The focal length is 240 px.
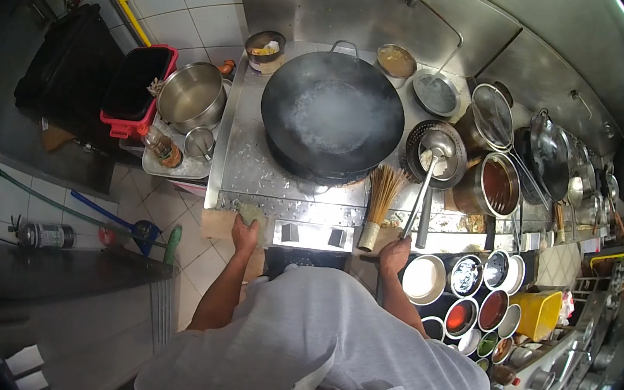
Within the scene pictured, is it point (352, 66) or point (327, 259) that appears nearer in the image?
point (352, 66)

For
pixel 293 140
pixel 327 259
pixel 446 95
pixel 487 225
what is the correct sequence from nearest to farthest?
pixel 293 140, pixel 487 225, pixel 446 95, pixel 327 259

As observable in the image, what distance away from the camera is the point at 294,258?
4.624ft

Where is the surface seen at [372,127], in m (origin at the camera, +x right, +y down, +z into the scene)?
(0.193, -0.211, 0.716)

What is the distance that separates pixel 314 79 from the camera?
2.412 feet

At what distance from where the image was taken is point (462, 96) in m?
0.90

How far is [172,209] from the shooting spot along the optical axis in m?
1.39

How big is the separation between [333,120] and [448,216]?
57.5 centimetres

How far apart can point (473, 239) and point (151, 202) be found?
2.25 m

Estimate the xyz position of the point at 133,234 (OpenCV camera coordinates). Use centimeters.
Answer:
(-123.1, 29.9, 128.9)

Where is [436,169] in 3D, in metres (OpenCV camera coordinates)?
(0.452, -0.086, 0.777)

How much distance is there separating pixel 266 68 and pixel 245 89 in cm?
11.9

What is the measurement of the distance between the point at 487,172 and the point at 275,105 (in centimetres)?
211.1

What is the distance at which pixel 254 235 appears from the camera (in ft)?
2.15

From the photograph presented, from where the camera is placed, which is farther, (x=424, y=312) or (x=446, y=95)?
(x=446, y=95)

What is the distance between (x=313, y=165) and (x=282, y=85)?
0.936 feet

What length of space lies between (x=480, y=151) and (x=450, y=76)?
45.5cm

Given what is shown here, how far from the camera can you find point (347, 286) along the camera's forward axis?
1.373ft

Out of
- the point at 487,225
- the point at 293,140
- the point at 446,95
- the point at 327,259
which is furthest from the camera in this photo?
the point at 327,259

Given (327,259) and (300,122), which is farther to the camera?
(327,259)

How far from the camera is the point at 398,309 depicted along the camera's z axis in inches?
19.55

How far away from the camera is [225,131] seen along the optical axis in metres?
0.81

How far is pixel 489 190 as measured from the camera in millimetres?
1970
